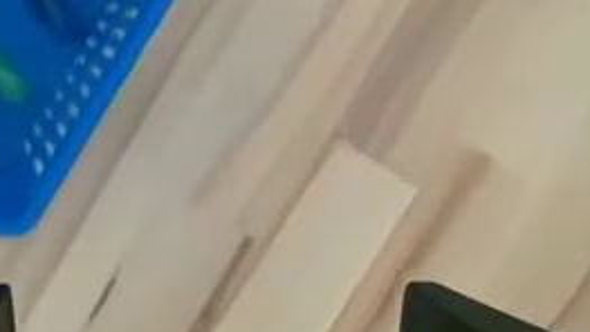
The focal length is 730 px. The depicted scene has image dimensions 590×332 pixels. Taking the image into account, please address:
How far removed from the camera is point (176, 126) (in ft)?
0.896

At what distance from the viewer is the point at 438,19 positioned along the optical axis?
0.302 m

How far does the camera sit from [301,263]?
0.302m

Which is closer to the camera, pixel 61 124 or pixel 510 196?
pixel 61 124

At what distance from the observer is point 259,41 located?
0.913 feet

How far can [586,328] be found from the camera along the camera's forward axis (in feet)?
1.166

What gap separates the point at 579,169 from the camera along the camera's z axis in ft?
1.107

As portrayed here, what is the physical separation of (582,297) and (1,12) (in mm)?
276

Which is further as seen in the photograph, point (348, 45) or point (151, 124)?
point (348, 45)

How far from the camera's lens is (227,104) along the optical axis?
0.279 meters

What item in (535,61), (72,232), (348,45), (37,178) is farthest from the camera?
(535,61)

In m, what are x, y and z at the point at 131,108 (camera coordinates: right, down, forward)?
(-0.061, -0.021, 0.266)

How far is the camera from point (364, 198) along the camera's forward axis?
1.003ft

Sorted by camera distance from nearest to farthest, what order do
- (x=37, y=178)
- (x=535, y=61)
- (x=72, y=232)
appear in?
(x=37, y=178) < (x=72, y=232) < (x=535, y=61)

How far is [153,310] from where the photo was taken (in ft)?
0.930

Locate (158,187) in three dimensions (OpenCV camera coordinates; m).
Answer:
(-0.053, 0.008, 0.275)

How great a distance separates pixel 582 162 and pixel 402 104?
8.8cm

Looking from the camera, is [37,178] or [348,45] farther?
[348,45]

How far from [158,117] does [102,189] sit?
3.4 cm

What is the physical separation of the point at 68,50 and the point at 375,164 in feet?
0.428

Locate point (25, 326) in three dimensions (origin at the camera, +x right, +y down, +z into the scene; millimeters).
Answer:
(-104, 62, 266)

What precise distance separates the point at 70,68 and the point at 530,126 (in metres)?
0.191

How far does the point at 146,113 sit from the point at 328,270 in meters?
0.100
